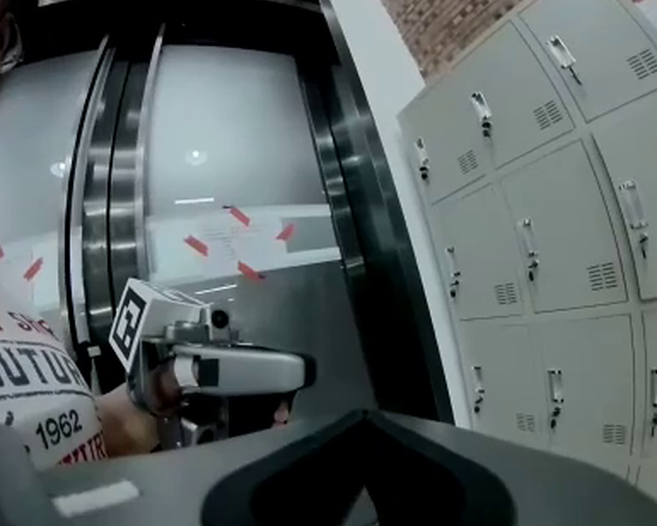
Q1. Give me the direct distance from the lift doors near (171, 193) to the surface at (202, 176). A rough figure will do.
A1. The 3D distance between the lift doors near (171, 193) and the surface at (202, 176) comes to 127 millimeters.

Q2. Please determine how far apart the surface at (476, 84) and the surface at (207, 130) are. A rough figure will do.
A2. Taking depth into account, the surface at (476, 84) and the surface at (207, 130) are 1014 millimeters apart.

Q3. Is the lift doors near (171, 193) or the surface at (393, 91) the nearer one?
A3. In this photo, of the lift doors near (171, 193) and the surface at (393, 91), the one closer to the camera is the lift doors near (171, 193).

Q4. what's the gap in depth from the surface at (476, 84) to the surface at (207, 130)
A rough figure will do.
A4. The distance from the camera to the surface at (207, 130) exceeds that to the surface at (476, 84) by 311 millimeters.

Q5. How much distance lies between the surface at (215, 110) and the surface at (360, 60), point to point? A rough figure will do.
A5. The distance of the surface at (215, 110) from the surface at (360, 60) is about 715 millimeters.

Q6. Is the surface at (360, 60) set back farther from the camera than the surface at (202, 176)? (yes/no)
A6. Yes.

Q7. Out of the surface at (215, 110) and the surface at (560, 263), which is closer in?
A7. Between the surface at (215, 110) and the surface at (560, 263), the one that comes first in depth is the surface at (560, 263).

